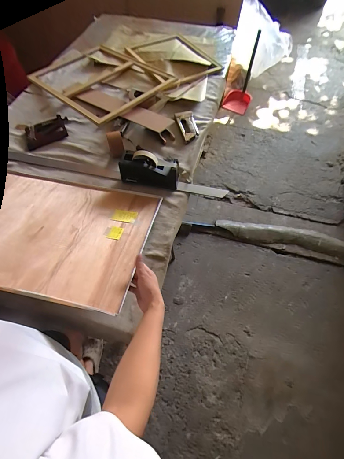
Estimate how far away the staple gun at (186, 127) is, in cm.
106.6
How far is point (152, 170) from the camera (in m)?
0.839
